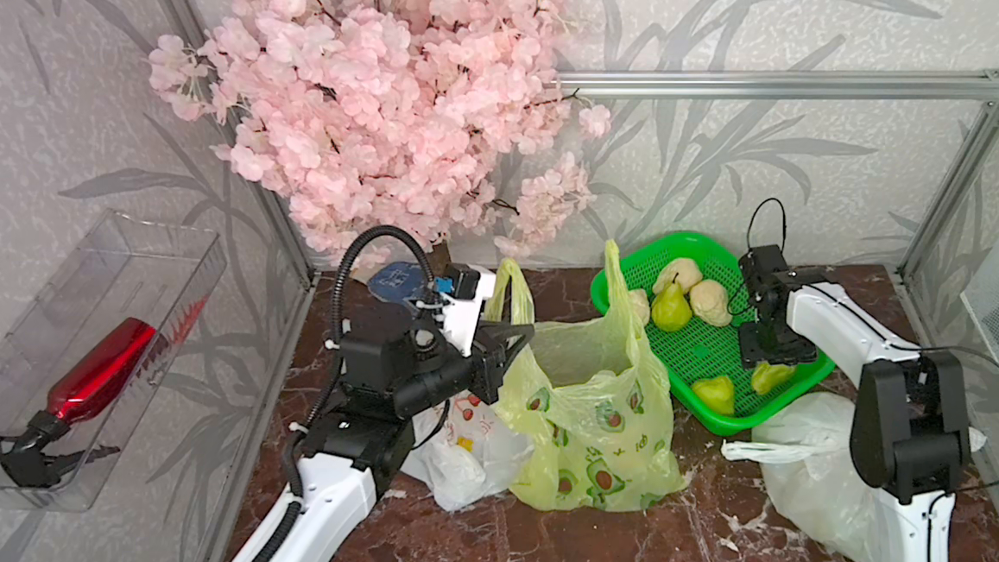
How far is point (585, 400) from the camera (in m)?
0.729
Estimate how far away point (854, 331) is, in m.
0.679
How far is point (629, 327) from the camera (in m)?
0.807
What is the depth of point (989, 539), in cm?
89.7
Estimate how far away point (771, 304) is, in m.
0.805
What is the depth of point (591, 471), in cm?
83.2
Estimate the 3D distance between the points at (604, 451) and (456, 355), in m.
0.217
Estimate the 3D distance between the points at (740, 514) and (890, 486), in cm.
34.3
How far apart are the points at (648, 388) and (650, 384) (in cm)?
1.0
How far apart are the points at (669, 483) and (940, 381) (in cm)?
38.1
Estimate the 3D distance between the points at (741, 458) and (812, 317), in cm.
22.1
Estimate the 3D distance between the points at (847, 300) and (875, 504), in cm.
23.1
